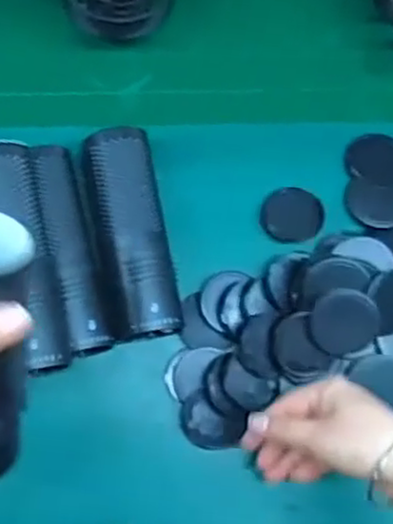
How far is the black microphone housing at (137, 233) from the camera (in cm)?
57.3
